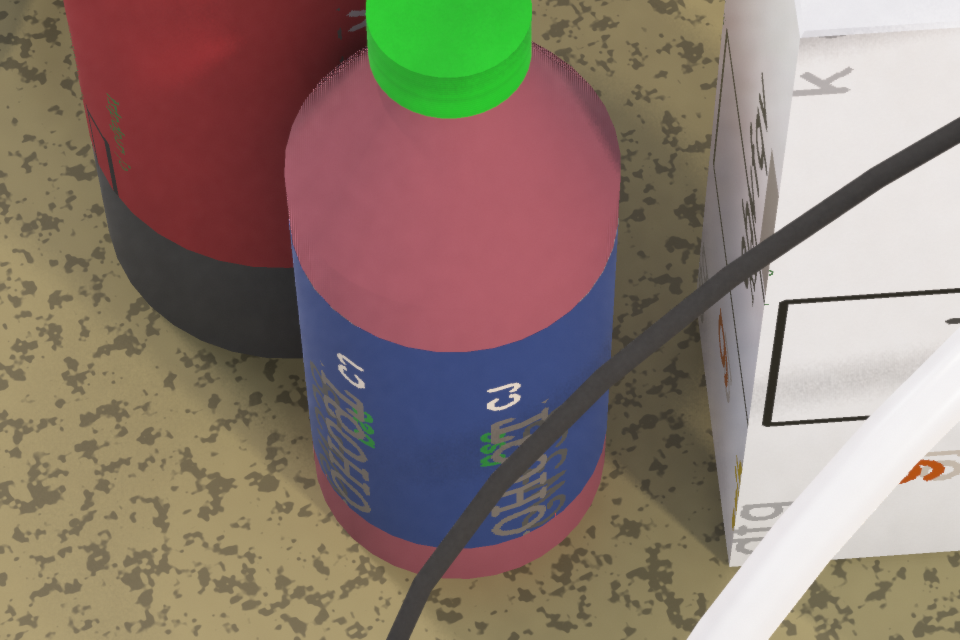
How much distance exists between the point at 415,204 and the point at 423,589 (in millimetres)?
96

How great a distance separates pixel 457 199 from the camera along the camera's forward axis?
0.611 meters

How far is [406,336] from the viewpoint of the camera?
2.079ft

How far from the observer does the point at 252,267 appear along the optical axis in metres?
0.717

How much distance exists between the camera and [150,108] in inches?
26.59

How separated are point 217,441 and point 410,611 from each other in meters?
0.202

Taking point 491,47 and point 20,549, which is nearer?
point 491,47

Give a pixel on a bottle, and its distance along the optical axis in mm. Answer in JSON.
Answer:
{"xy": [453, 279], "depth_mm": 619}

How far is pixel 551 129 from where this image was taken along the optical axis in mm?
617

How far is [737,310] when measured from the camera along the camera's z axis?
672mm

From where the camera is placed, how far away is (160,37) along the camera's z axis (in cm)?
64.9

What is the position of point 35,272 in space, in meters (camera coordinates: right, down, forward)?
(-0.103, -0.011, 0.763)

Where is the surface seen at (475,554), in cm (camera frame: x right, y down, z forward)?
(-0.1, 5.1, 71.3)

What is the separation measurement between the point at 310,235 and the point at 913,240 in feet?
0.374

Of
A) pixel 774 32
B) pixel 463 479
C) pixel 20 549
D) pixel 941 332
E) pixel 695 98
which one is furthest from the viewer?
pixel 695 98

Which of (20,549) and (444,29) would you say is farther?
(20,549)

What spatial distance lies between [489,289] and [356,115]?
0.041 metres

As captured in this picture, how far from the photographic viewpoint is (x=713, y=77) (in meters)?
0.789
